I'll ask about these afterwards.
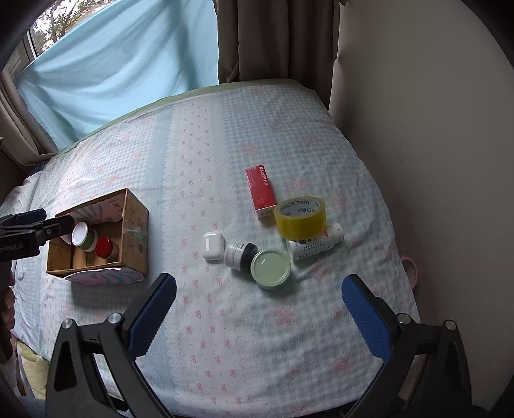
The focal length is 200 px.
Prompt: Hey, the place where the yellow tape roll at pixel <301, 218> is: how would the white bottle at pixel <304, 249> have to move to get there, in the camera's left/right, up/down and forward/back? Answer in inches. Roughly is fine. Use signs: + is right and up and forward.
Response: 0, 2, -1

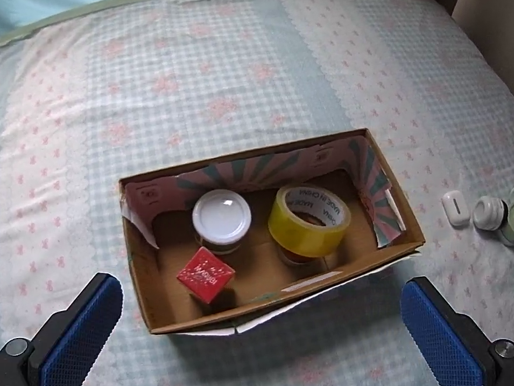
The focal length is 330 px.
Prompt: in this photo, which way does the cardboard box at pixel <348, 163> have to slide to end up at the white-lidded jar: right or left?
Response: left

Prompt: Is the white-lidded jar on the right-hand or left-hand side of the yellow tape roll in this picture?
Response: left

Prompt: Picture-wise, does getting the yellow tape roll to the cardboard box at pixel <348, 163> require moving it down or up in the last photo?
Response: up

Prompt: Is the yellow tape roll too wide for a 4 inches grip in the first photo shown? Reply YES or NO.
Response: NO

